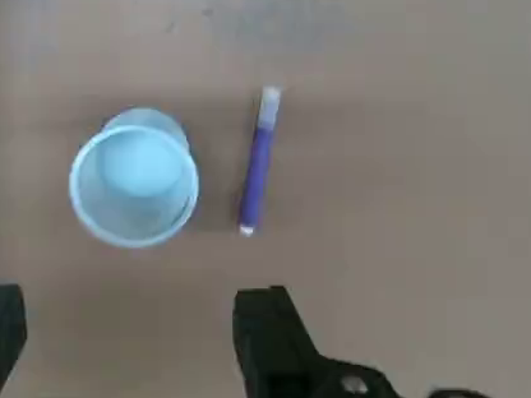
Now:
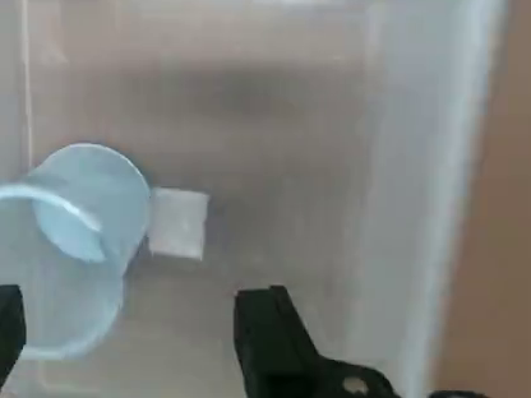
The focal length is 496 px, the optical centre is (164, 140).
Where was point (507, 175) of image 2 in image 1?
[64, 107]
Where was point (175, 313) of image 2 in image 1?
out of view
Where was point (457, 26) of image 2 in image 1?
out of view
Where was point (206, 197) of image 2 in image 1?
out of view
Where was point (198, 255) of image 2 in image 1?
out of view
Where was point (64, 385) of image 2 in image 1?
out of view
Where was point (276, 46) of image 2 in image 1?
out of view
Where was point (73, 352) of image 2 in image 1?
out of view
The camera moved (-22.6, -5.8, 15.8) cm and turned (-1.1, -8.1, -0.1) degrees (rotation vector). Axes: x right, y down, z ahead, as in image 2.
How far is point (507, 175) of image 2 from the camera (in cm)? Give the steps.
Same point in image 1: (64, 107)
Lens distortion: small
Without the rotation = (64, 107) rotated by (1.1, 8.1, 0.1) degrees = (135, 98)
Shift in x = 135 − 507 = -372 px
Pixels from centre = 135 − 164 = -29 px
Depth = (focal length × move right − pixels from centre × move ahead) ÷ shift = (496 × (-22.6) − (-29) × 15.8) ÷ (-372) = (-11209.6 − (-458.2)) ÷ (-372) = -10751.4 ÷ (-372) = 28.9 cm
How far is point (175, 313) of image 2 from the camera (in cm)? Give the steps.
Same point in image 1: out of view, so can't triangulate
Depth by eye ≈ 33.7 cm
